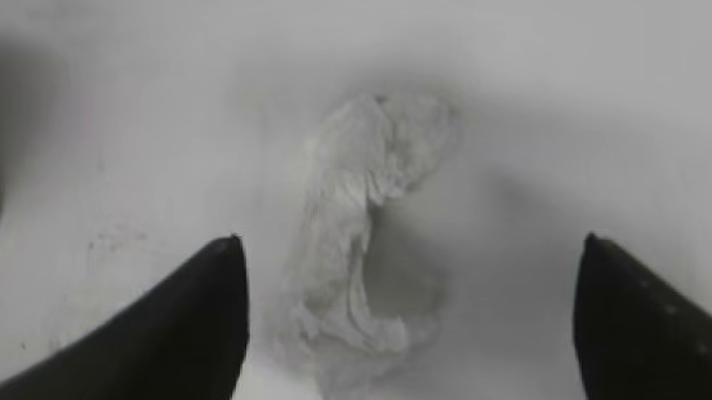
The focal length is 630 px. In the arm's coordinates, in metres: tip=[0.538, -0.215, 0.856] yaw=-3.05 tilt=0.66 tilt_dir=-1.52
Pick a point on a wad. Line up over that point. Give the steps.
Wad: pixel (361, 245)
Where the gripper would land: (392, 295)
Gap right in the picture ≈ -0.011 m
Gap up in the picture ≈ 0.017 m
Picture right, in the arm's axes = (cos(yaw), sin(yaw)) = (cos(-3.05), sin(-3.05)) = (-0.996, -0.091)
Picture up, in the arm's axes = (-sin(yaw), cos(yaw)) = (0.091, -0.996)
Move = gap right * picture right + gap up * picture up = -0.011 * (-0.996, -0.091) + 0.017 * (0.091, -0.996) = (0.013, -0.016) m
Goal = tip + move = (0.538, -0.215) + (0.013, -0.016) = (0.551, -0.231) m
Distance to move = sqrt(0.013^2 + (-0.016)^2) = 0.021 m
Already lined up (within 0.02 m)? 0.021 >= 0.02, so no
